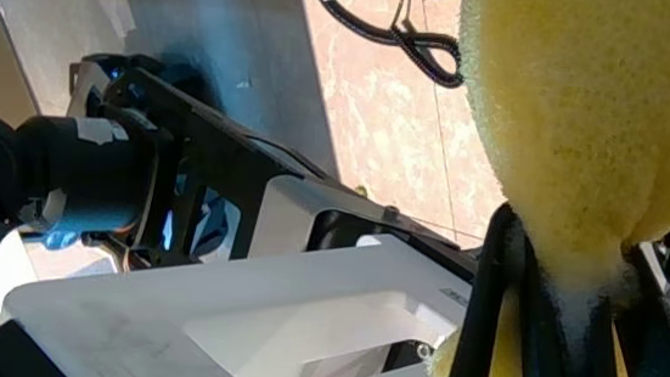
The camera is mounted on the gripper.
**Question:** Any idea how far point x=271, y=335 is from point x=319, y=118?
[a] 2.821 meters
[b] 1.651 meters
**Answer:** [b]

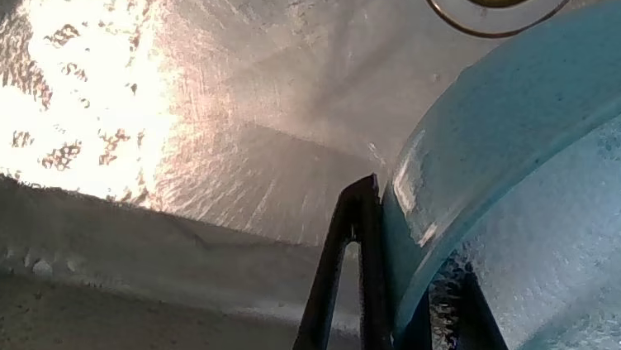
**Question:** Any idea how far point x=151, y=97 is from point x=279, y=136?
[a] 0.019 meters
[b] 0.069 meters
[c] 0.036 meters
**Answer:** [b]

